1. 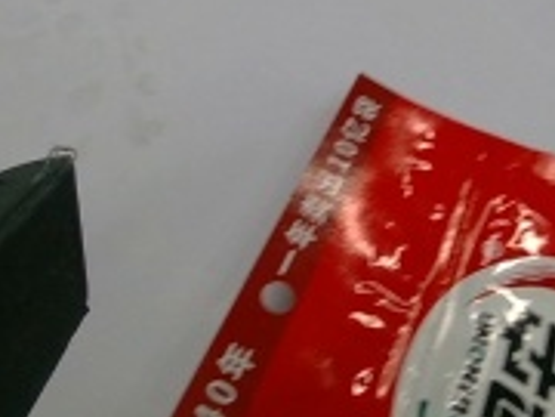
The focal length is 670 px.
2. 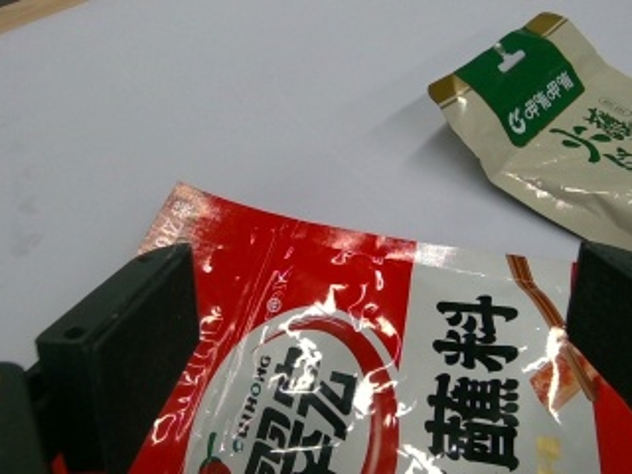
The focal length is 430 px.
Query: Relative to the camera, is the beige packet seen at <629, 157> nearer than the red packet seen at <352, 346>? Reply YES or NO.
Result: NO
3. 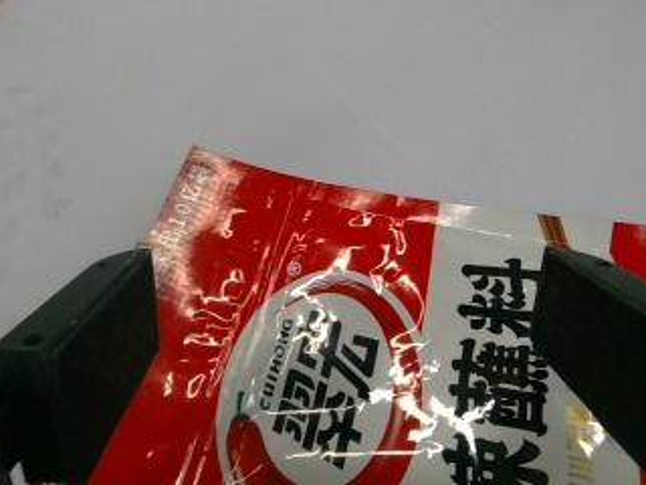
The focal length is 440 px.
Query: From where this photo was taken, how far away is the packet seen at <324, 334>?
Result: 15.0 cm
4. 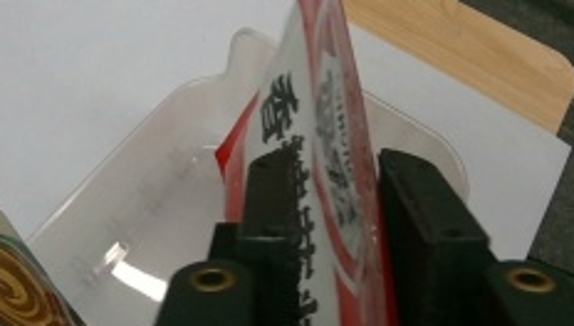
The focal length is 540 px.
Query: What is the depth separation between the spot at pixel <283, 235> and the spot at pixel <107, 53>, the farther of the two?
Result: 26.4 cm
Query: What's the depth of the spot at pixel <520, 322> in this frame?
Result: 6.1 cm
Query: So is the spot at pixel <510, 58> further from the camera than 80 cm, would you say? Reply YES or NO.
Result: NO
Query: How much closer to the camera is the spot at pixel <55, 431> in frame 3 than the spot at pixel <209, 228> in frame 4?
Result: 23.1 cm
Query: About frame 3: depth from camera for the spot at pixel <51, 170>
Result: 20.0 cm
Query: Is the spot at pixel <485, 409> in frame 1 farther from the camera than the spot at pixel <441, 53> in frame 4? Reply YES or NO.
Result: NO
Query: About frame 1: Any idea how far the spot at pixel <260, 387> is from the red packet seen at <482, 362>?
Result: 5.4 cm
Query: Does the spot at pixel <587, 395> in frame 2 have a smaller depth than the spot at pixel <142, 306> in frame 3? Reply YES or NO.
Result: NO
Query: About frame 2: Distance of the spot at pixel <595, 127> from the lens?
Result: 20.2 cm
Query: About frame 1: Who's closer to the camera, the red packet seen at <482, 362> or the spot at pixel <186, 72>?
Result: the red packet seen at <482, 362>
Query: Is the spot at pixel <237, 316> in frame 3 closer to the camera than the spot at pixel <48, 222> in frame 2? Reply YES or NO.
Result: YES
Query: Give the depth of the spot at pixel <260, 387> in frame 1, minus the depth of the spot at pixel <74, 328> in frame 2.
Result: 8.8 cm
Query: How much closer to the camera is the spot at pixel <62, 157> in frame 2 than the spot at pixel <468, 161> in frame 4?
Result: 10.5 cm
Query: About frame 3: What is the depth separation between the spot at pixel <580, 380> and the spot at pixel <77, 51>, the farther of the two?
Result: 15.7 cm
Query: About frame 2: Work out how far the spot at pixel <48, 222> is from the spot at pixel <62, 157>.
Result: 4.2 cm
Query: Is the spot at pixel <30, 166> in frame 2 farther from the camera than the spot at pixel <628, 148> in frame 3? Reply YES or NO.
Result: YES
